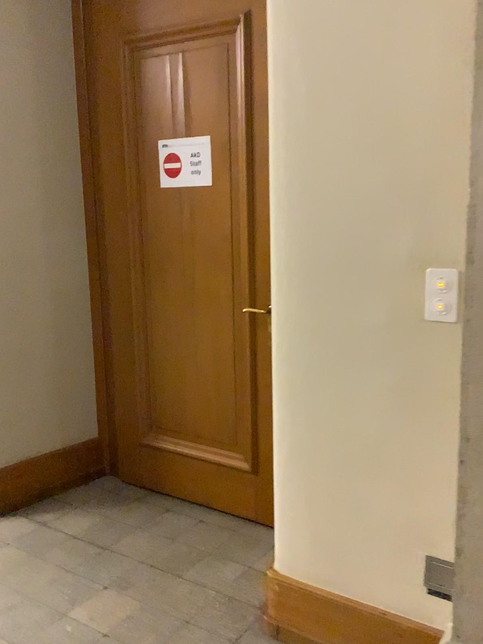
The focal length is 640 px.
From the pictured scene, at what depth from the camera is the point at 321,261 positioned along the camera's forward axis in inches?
75.6

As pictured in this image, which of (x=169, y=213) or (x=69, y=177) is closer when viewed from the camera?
(x=169, y=213)

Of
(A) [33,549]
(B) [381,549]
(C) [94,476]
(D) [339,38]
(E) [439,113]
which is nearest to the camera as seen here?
(E) [439,113]

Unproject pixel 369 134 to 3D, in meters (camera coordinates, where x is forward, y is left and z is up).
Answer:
(1.76, -0.36, 0.52)

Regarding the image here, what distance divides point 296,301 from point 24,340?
67.3 inches

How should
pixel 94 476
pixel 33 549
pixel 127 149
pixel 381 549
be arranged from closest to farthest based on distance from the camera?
pixel 381 549
pixel 33 549
pixel 127 149
pixel 94 476

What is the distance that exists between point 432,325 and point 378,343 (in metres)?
0.18

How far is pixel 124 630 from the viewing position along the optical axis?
2.24 metres

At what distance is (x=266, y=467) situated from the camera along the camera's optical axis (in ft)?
9.36

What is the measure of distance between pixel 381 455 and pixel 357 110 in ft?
3.29

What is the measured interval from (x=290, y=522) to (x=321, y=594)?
0.24 meters

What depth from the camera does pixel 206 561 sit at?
8.68ft

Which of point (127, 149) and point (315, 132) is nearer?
point (315, 132)

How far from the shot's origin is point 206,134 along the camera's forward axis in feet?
9.06

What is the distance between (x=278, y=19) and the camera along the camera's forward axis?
6.09 feet

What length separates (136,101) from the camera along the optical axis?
2.94 metres

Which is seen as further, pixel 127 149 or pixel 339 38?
pixel 127 149

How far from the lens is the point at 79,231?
3.30m

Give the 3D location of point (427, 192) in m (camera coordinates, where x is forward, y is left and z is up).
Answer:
(1.70, -0.50, 0.35)

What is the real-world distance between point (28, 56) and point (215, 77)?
0.96 m

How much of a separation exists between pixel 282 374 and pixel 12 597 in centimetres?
136

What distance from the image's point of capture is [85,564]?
8.68 ft

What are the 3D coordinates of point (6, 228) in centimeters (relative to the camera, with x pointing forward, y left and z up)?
(300, 110, 44)
